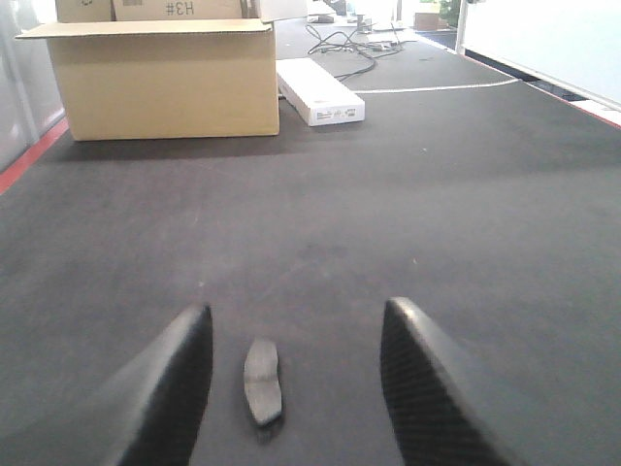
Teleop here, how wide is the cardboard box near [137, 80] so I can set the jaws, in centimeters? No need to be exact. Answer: Just about 24 cm.
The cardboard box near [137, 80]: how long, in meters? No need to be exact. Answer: My estimate is 0.44 m.
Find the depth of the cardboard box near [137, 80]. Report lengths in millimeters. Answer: Maybe 988 mm.
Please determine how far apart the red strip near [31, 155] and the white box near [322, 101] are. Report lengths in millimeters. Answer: ~642 mm
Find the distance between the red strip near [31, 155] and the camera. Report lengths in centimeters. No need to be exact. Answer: It's about 100 cm away.
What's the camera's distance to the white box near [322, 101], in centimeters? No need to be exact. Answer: Maybe 114 cm.
